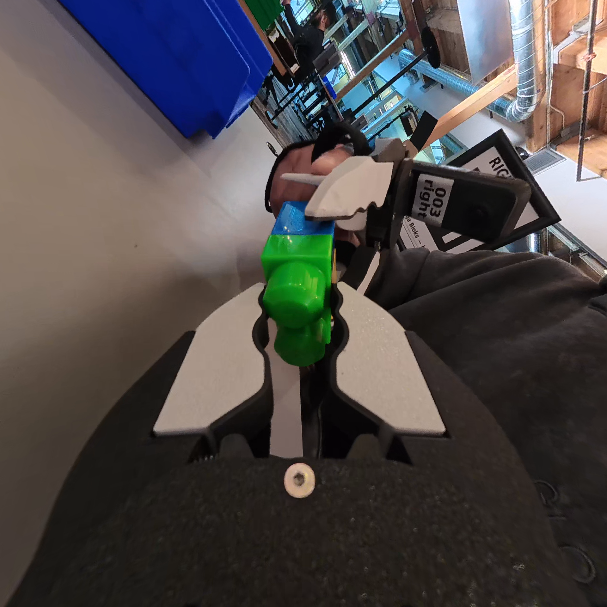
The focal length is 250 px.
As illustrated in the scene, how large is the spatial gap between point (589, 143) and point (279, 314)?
531.6 centimetres

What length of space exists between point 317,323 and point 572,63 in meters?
4.70

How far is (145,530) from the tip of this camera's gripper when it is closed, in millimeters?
114

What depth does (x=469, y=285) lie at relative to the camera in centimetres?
39.2

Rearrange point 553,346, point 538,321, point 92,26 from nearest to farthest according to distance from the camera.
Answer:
point 92,26, point 553,346, point 538,321

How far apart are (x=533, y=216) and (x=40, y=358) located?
78.4 centimetres

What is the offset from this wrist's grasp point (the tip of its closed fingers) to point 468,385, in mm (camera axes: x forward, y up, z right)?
(163, -108, 199)

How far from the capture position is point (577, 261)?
344.5 centimetres

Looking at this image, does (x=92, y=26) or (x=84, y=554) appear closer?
(x=84, y=554)

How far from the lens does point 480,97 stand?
127.36 inches

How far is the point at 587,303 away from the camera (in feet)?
1.11

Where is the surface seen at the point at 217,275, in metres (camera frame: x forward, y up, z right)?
(0.235, 0.026, -0.079)

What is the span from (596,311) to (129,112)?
0.57 m

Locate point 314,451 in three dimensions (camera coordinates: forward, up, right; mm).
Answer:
(314, -182, 13)

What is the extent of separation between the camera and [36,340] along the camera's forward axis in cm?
11.7

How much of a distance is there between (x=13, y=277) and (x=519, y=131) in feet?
18.24

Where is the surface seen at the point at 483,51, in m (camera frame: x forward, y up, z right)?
(3.155, 3.128, 2.227)

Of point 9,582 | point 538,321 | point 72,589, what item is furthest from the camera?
point 538,321

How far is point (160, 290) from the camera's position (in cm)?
18.0

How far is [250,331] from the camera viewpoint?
0.301ft

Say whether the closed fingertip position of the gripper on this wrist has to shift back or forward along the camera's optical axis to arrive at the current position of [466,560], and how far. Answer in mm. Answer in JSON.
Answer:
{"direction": "back", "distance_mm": 103}

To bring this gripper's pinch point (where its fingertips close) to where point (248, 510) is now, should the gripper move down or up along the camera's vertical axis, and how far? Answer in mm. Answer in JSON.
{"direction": "down", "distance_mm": 46}

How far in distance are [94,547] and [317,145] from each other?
199 millimetres

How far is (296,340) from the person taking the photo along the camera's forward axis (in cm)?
12.0

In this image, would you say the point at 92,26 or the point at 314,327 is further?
the point at 92,26

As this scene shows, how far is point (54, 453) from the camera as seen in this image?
10.6 centimetres
